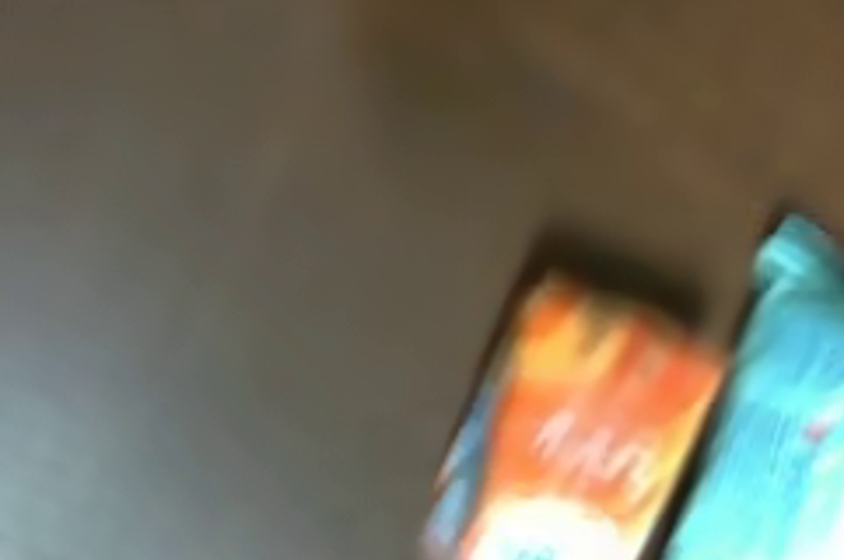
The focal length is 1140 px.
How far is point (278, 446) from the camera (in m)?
0.297
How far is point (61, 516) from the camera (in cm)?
28.8
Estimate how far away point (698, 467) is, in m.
0.312
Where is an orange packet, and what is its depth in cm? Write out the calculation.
Pixel: (572, 442)
Endpoints: (471, 399), (679, 482)
Apparent size = √((679 − 471)² + (482 − 399)²) = 224 px
True size ≈ 5.6 cm
Distance from the camera = focal length × true size ÷ apparent size = 1140 × 5.6 ÷ 224 = 28.5 cm
